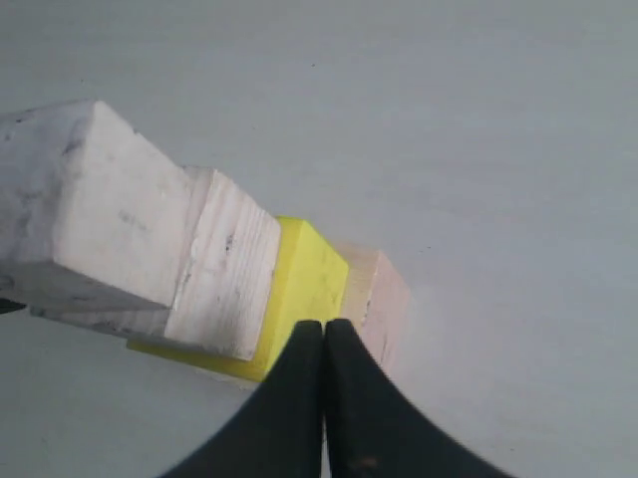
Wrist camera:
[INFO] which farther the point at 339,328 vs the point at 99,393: the point at 99,393
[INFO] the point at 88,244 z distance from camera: 0.108 meters
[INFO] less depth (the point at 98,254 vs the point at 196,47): the point at 98,254
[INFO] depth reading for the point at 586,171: 0.289 meters
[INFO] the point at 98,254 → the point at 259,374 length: 0.079 meters
